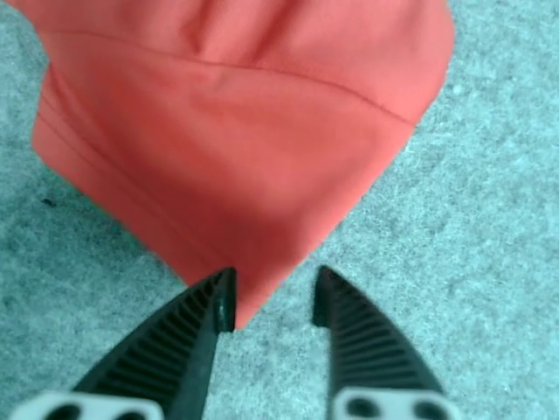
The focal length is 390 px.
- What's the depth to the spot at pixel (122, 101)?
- Approximately 6.2 in.
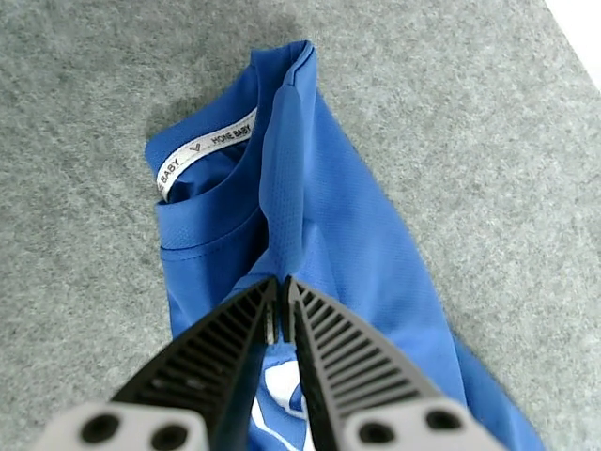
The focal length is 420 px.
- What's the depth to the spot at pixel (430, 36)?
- Approximately 10.0 in.
